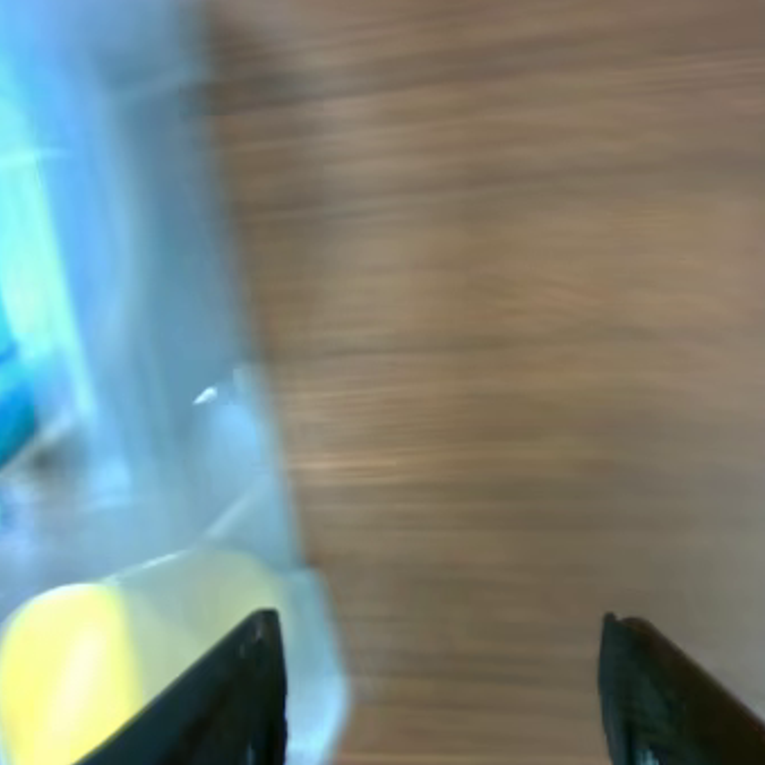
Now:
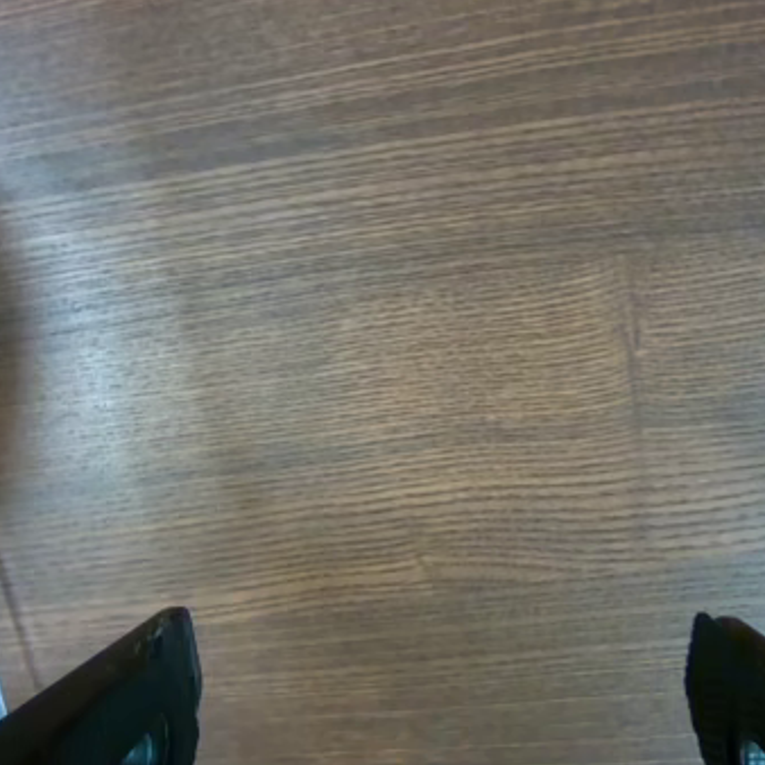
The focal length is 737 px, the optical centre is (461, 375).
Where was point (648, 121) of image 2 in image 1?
out of view
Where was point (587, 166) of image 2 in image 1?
[741, 104]
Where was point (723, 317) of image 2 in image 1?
out of view
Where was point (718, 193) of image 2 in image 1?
out of view
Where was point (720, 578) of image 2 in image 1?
out of view
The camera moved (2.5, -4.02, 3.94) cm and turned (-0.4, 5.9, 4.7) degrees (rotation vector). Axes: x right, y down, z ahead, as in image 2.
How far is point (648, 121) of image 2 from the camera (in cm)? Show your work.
In image 1: out of view, so can't triangulate
Depth by eye ≈ 22.7 cm
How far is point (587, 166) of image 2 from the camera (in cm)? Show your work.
In image 1: (741, 104)
Lens distortion: small
Without the rotation = (741, 104) rotated by (0.4, -5.9, -4.7) degrees = (635, 88)
Parallax in y = 88 - 166 = -78 px
Pixels from centre = 88 - 375 = -287 px
Depth = (focal length × move down - pixels from centre × move ahead) / parallax = (737 × (-4.02) - (-287) × 3.94) / (-78) = (-2962.74 - (-1130.78)) / (-78) = -1831.96 / (-78) = 23.5 cm
